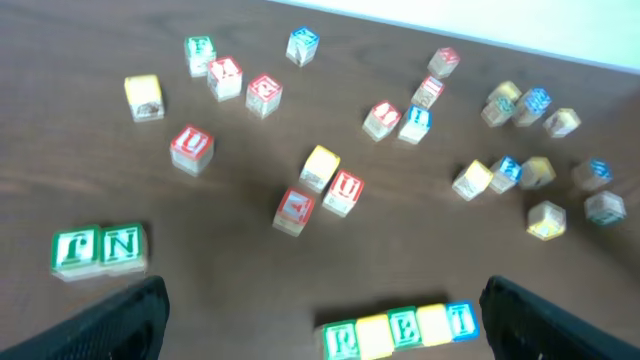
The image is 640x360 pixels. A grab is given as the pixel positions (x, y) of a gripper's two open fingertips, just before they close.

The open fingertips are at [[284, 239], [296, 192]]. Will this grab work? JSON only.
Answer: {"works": true}

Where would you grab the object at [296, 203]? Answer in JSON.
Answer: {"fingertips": [[268, 204], [314, 225]]}

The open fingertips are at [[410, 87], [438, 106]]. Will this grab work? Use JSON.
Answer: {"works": true}

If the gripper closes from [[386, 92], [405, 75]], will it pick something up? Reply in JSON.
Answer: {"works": false, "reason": "misses"}

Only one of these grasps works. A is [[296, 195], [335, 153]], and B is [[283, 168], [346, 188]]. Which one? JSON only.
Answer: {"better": "A", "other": "blocked"}

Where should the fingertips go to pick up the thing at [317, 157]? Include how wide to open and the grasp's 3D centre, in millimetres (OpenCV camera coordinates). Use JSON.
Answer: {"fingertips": [[289, 182], [341, 162]], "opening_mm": 69, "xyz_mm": [-7, -9, 366]}

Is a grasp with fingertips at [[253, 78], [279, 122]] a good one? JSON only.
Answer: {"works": true}

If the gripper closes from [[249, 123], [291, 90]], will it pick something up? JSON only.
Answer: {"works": true}

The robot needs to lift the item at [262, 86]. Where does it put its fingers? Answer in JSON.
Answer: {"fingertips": [[233, 108], [293, 99]]}

